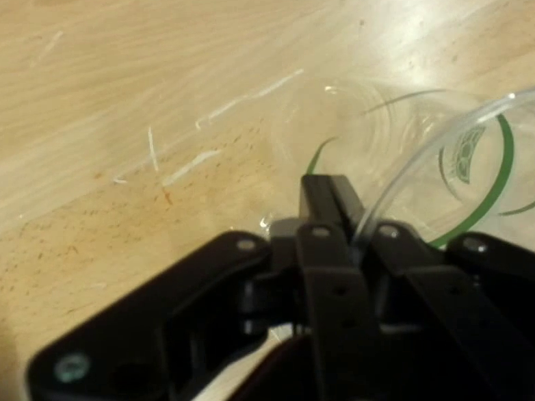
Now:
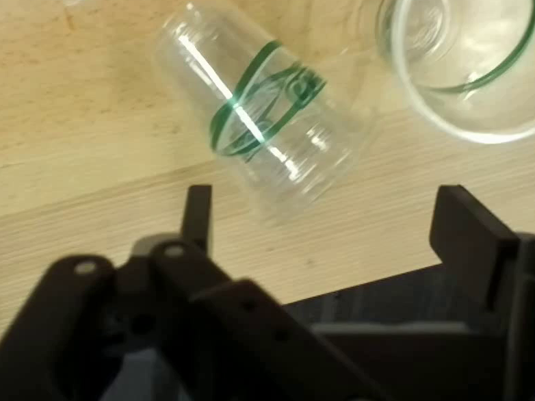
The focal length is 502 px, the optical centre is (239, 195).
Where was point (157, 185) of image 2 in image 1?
hidden
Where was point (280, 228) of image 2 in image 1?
hidden
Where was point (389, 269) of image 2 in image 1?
hidden
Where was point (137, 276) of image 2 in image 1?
on the gripper
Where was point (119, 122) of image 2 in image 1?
hidden
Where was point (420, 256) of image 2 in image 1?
hidden
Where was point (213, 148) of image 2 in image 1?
hidden
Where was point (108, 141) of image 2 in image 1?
hidden
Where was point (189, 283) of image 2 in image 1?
on the gripper
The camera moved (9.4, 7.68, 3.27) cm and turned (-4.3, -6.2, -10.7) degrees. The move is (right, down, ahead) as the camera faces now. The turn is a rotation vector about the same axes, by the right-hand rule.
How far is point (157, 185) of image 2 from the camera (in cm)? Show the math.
Same point in image 1: hidden, so can't triangulate
Estimated depth ≈ 34.2 cm
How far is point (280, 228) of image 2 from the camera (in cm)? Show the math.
Same point in image 1: hidden, so can't triangulate
Estimated depth ≈ 35.8 cm
